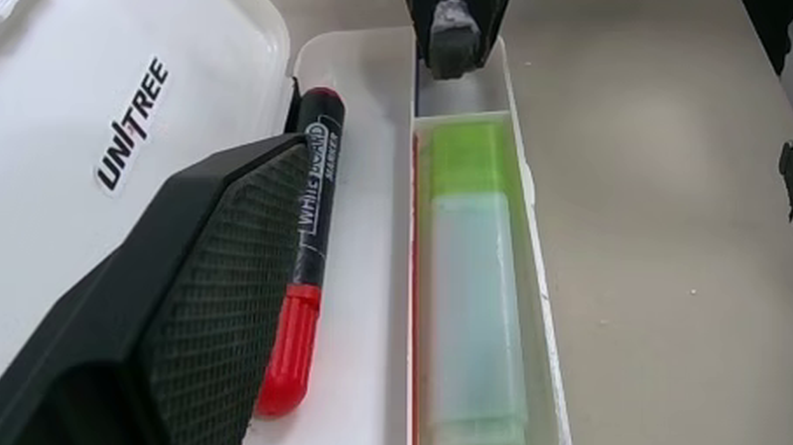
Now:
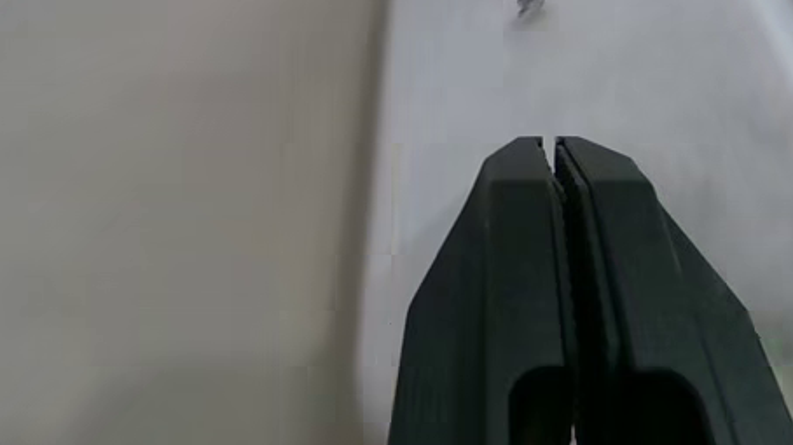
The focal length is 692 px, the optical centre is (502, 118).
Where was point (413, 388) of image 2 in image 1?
on the gripper
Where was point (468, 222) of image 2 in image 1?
on the gripper
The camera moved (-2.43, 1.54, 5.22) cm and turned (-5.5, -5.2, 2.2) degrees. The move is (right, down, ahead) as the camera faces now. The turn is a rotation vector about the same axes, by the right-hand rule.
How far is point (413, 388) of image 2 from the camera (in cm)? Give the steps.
Same point in image 1: it moves with the camera, so can't triangulate
Depth by eye ≈ 5.9 cm
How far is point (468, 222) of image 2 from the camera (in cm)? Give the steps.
Same point in image 1: it moves with the camera, so can't triangulate
Depth by eye ≈ 7.3 cm
